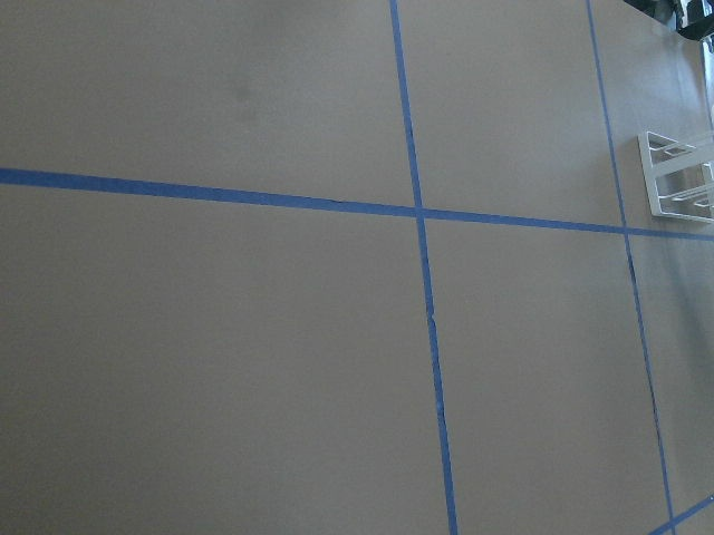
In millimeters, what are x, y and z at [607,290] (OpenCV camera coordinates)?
(330, 26, 684)

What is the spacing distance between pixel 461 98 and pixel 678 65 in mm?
641

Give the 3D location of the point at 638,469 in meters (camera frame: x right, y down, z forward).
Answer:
(0.357, 0.253, 0.656)

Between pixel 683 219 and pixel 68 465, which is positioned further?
pixel 683 219

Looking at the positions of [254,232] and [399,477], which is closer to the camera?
[254,232]

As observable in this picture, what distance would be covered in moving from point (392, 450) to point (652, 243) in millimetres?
566

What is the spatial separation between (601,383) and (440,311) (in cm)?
28.0

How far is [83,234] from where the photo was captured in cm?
33.4

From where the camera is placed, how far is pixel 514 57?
0.651m

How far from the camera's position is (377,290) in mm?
463

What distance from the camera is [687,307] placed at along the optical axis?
811mm

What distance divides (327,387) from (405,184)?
8.30 inches

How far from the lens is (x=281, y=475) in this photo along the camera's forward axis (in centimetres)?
38.3

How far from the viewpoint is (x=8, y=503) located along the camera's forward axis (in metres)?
0.288

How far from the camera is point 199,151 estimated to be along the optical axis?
1.276ft

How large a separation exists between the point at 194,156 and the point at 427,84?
0.909 feet

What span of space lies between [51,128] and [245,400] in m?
0.224

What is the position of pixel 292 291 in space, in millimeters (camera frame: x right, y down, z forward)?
(-52, 17, 414)

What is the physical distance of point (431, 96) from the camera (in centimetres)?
54.8

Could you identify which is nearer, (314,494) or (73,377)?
(73,377)

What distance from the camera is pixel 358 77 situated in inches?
19.41

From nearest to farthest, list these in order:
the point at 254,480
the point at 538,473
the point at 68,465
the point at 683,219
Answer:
the point at 68,465
the point at 254,480
the point at 538,473
the point at 683,219

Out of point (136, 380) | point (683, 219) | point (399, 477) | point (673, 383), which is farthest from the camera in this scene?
point (683, 219)
